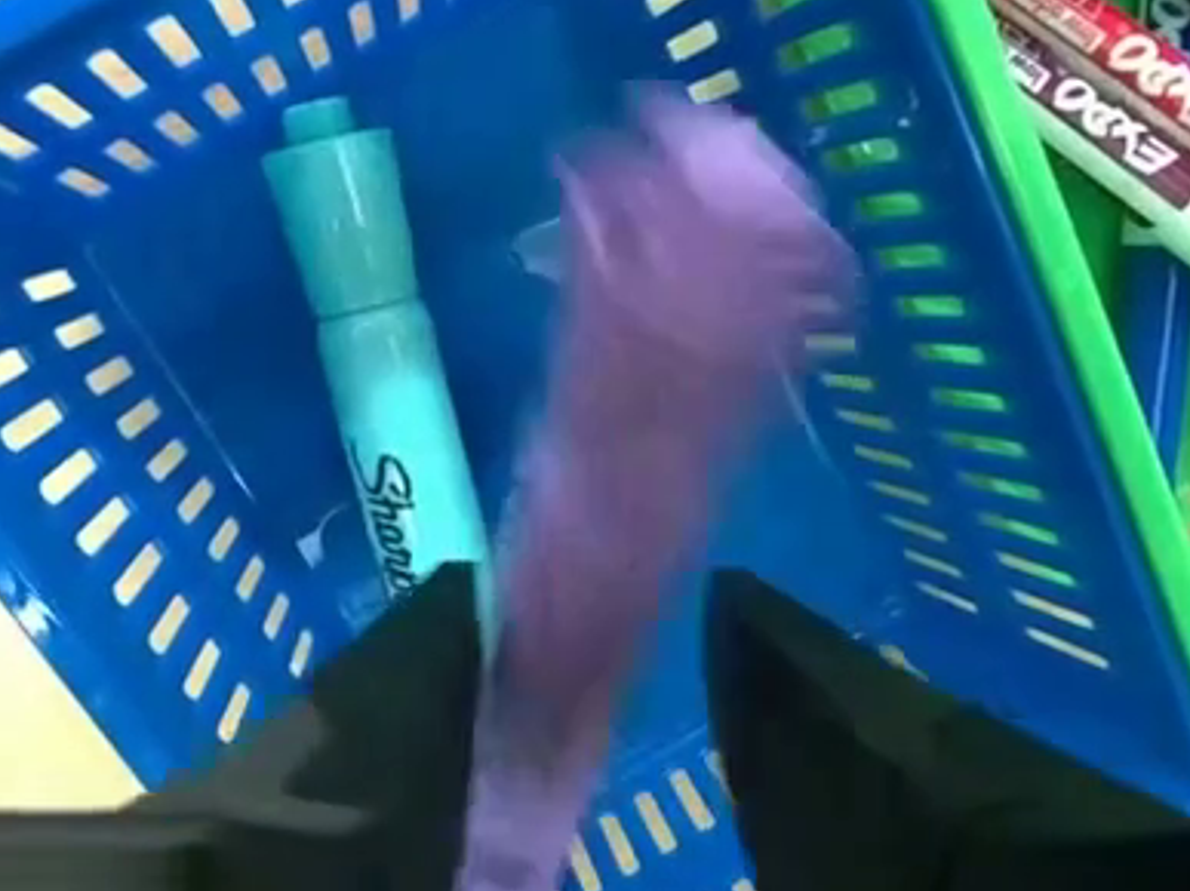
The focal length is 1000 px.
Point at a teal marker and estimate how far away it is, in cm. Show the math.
Pixel: (373, 410)
Edges: (320, 358), (433, 326)
Span in pixels = sqrt((433 - 320)^2 + (358 - 326)^2) = 117 px
Physical span ≈ 1.6 cm
Distance from the camera = focal length * physical span / span in pixels = 1000 * 1.6 / 117 = 13.7 cm
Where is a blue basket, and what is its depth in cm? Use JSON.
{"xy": [81, 250], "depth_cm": 13.8}
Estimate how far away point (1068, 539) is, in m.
0.126
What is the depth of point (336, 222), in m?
0.133
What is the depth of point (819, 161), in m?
0.129
